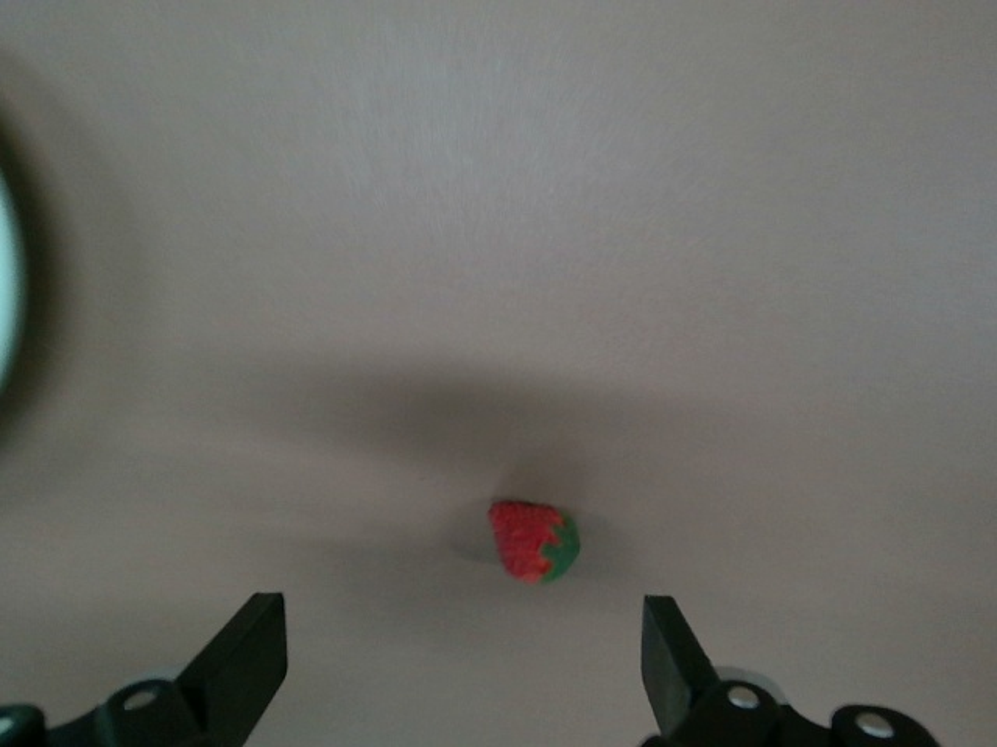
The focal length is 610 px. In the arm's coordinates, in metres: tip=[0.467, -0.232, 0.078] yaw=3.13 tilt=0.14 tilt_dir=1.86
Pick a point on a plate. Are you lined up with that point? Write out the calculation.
Plate: pixel (8, 279)
Going straight down, the gripper lands at: (469, 485)
Gap right in the image ≈ -0.151 m
Gap up in the image ≈ 0.087 m
Image right, in the arm's axes = (cos(yaw), sin(yaw)) = (cos(3.13), sin(3.13)) = (-1.000, 0.012)
Image up, in the arm's axes = (-sin(yaw), cos(yaw)) = (-0.012, -1.000)
Move = gap right * image right + gap up * image up = -0.151 * (-1.000, 0.012) + 0.087 * (-0.012, -1.000) = (0.150, -0.089) m
Target = tip + move = (0.467, -0.232) + (0.150, -0.089) = (0.617, -0.321) m
Length of the move = sqrt(0.150^2 + (-0.089)^2) = 0.174 m
Lined up (within 0.02 m)? 0.174 >= 0.02, so no
